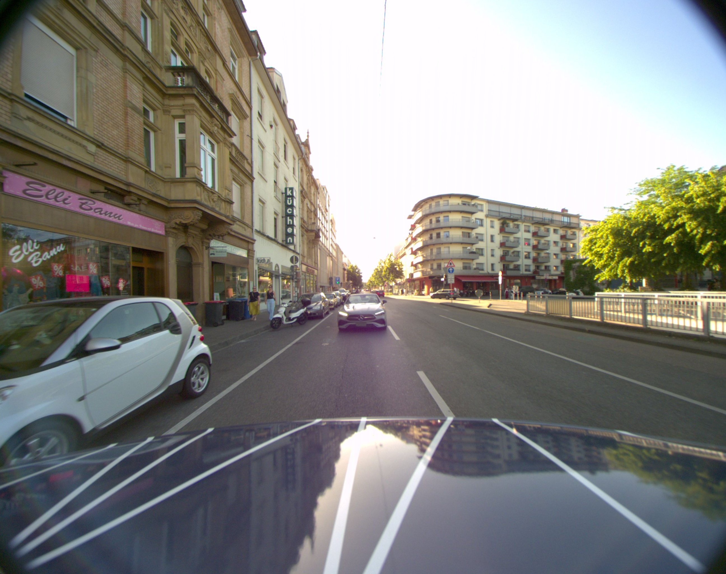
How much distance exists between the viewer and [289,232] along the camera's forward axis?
68.9ft

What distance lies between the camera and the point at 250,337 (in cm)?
951

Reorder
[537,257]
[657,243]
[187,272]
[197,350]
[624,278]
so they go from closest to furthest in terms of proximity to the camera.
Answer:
[197,350] < [187,272] < [657,243] < [624,278] < [537,257]

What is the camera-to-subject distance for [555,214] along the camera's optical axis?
57.5 metres

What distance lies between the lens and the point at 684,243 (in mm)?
14418

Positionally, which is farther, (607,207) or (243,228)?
(607,207)

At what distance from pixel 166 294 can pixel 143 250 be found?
158 cm

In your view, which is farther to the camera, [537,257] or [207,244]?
[537,257]

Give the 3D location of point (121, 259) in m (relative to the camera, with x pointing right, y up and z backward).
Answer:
(-8.38, 1.06, -8.77)

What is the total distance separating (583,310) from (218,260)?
49.4 feet

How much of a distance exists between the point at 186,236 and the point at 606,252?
24.6m

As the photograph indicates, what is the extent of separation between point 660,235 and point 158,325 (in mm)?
24316

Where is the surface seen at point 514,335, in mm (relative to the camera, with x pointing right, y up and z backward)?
(5303, -1606, -8976)

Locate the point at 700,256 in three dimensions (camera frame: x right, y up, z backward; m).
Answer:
(18.54, 1.85, -14.05)

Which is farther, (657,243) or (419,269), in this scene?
(419,269)

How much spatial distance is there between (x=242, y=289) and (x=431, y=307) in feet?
46.9

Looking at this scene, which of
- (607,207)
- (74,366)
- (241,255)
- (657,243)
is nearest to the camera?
(74,366)

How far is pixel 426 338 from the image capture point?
333 inches

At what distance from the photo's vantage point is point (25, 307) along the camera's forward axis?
18.4ft

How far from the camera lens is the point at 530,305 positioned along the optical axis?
1304cm

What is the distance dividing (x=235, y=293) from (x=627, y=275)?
27450 mm

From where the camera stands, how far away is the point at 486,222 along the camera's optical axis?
48581 mm

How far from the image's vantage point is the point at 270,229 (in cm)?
1854
